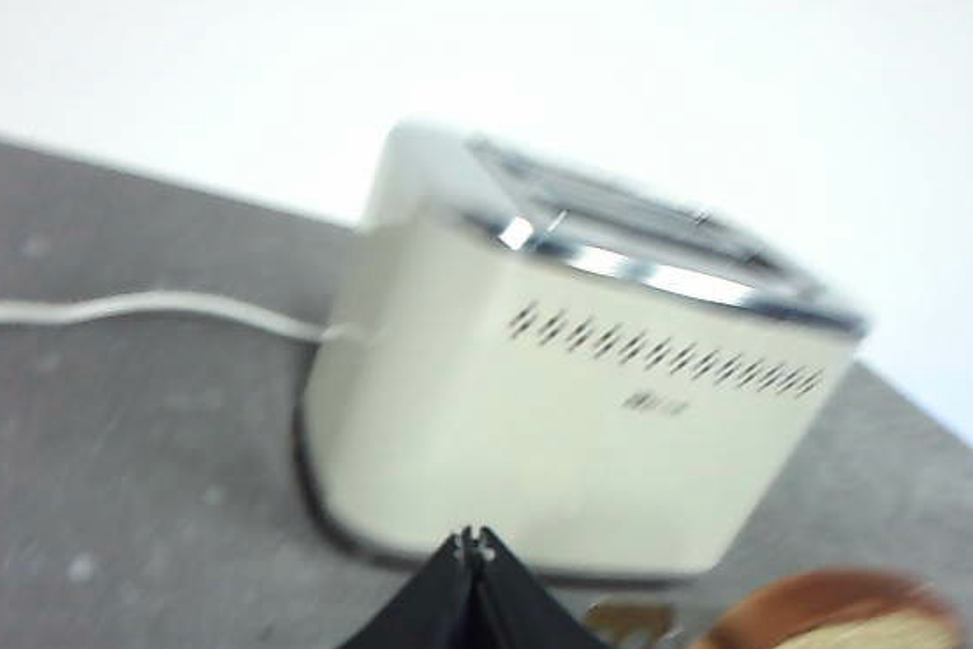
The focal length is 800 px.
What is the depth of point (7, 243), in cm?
52.2
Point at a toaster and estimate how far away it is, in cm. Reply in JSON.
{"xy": [570, 361], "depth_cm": 33.2}
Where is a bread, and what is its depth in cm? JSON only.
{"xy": [836, 634], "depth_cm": 23.5}
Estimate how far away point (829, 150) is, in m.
0.917
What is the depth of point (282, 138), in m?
0.737
